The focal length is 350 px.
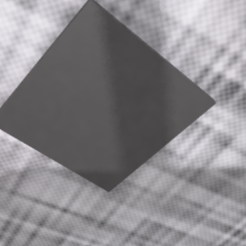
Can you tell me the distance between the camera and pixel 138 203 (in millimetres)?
133

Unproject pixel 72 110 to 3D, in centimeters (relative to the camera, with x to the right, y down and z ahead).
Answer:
(-1.5, -0.4, 10.3)

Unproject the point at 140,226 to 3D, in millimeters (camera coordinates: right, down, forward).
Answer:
(7, 40, 140)

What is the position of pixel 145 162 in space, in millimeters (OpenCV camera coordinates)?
(7, 13, 117)

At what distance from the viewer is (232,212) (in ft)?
0.457

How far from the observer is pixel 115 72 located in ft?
0.318

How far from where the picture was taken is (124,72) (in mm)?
97

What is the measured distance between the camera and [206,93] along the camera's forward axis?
106 mm

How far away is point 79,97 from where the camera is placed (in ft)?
0.330

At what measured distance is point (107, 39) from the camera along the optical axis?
0.091m

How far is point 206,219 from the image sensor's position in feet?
0.462

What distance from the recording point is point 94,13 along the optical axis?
0.087m
